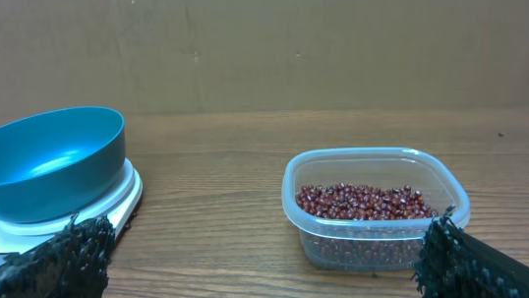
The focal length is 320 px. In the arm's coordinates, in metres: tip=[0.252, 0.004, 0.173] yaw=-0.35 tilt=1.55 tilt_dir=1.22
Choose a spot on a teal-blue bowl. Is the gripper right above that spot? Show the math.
Teal-blue bowl: pixel (40, 162)
Spot straight below the gripper: below the image
Gap right in the image ≈ -0.298 m
Gap up in the image ≈ 0.264 m
Image right, in the arm's axes = (cos(yaw), sin(yaw)) = (cos(-0.35), sin(-0.35)) = (0.939, -0.343)
Image up, in the arm's axes = (-sin(yaw), cos(yaw)) = (0.343, 0.939)
Move = gap right × image right + gap up × image up = -0.298 × (0.939, -0.343) + 0.264 × (0.343, 0.939) = (-0.189, 0.350) m
New position = tip + move = (0.252, 0.004) + (-0.189, 0.350) = (0.063, 0.354) m
Distance to move = √((-0.189)² + 0.350²) = 0.398 m
Lined up (within 0.02 m)? 0.398 ≥ 0.02, so no
